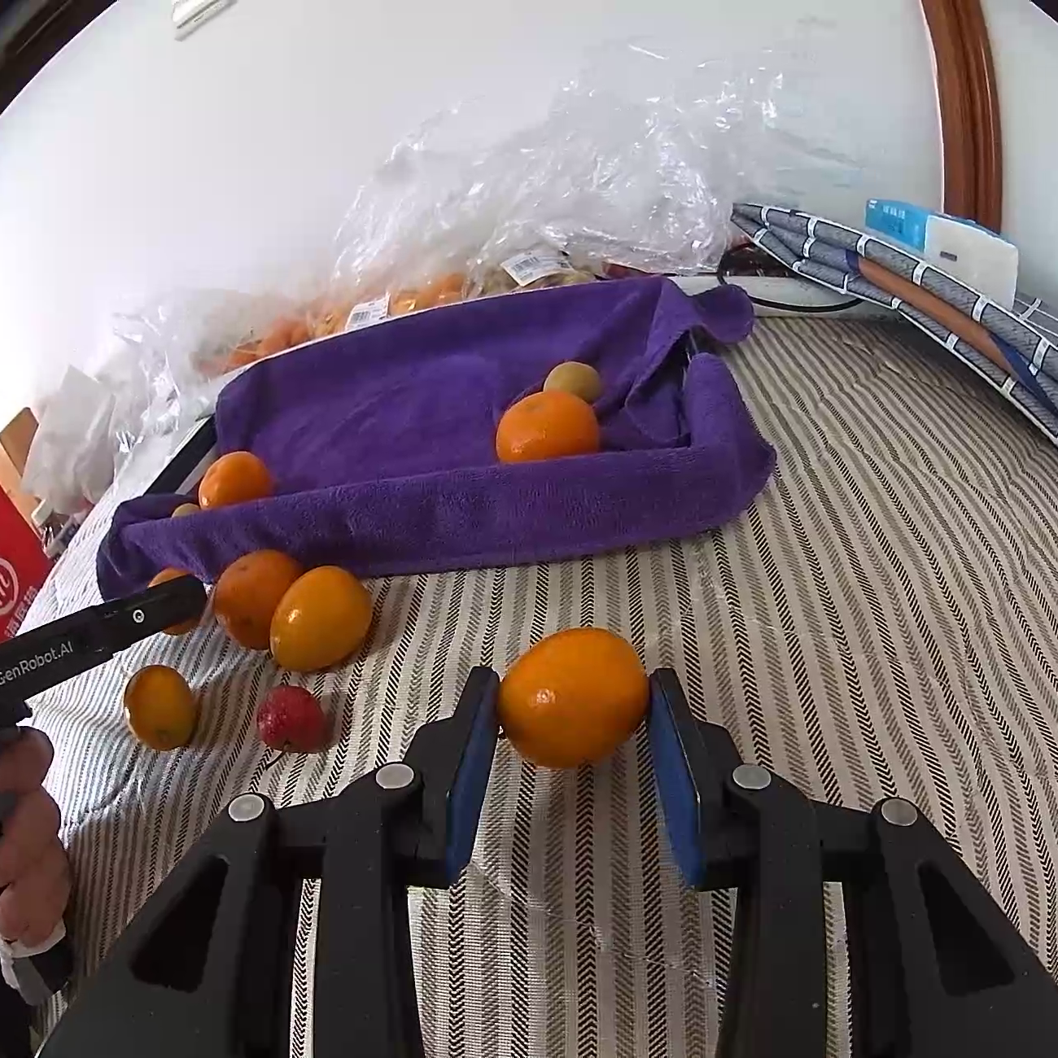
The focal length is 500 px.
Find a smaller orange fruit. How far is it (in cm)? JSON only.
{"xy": [552, 424], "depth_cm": 18.2}
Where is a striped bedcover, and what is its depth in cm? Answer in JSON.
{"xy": [927, 615], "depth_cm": 13.5}
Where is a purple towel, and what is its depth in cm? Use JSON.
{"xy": [370, 427], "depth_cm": 27.0}
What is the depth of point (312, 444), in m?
0.273
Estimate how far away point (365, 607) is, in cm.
16.2
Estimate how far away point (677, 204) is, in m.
0.287
